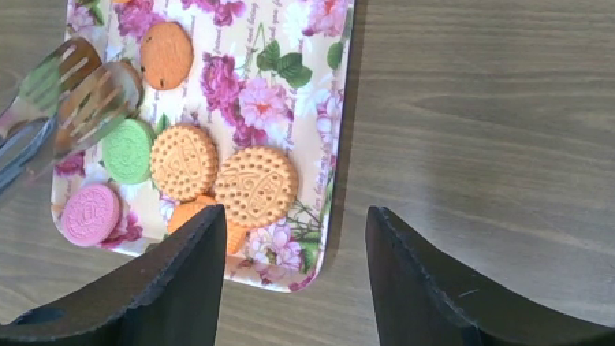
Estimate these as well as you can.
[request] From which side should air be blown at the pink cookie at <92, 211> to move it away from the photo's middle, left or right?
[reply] right
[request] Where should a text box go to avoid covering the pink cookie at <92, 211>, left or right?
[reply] right
